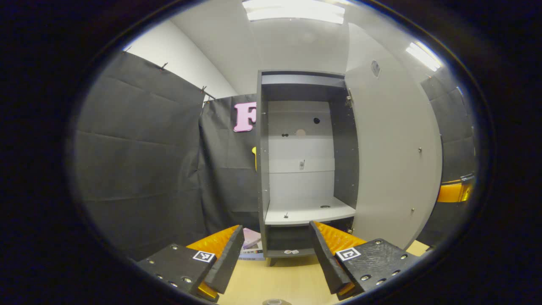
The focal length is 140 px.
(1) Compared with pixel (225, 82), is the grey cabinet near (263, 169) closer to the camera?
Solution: yes
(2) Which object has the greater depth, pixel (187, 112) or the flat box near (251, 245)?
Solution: pixel (187, 112)
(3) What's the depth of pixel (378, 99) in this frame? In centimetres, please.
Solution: 27.7 cm
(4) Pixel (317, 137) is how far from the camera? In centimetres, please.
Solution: 72.3 cm
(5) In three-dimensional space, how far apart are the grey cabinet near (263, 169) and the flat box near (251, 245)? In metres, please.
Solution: 0.523 m
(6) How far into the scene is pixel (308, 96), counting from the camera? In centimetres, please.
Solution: 64.9 cm
